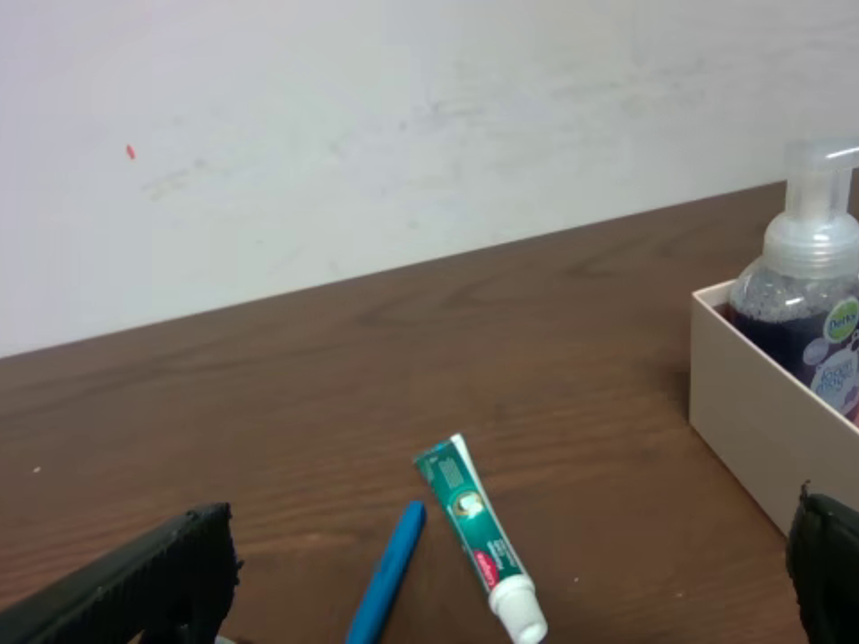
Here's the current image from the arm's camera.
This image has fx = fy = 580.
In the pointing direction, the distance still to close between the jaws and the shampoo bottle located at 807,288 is 17 cm.
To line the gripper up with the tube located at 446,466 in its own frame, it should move 3 cm to the left and 15 cm down.
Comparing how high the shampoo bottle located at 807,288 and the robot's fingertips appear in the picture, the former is higher.
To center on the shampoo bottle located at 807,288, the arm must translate right.
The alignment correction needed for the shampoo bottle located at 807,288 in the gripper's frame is 14 cm to the right and 3 cm down.
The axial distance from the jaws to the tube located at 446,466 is 20 cm.
